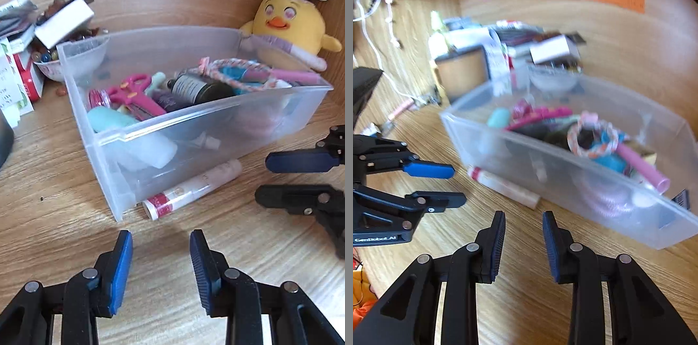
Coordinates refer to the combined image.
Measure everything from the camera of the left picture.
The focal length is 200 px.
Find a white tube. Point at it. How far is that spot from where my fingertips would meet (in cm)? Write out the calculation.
Where the fingertips would meet: at (162, 237), depth ≈ 13.1 cm
White tube: at (191, 189), depth ≈ 13.6 cm
Forward = object depth - fingertip depth = 13.6 - 13.1 = 0.5 cm
Right of the fingertips ≈ 2.0 cm
Down from the fingertips ≈ -3.2 cm
Total distance = sqrt(forward^2 + right^2 + down^2) = sqrt(0.5^2 + 2.0^2 + (-3.2)^2) = 3.8 cm
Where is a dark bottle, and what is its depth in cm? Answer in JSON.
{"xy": [201, 88], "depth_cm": 13.7}
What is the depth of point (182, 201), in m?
0.133
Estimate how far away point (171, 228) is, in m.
0.135
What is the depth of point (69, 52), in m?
0.150
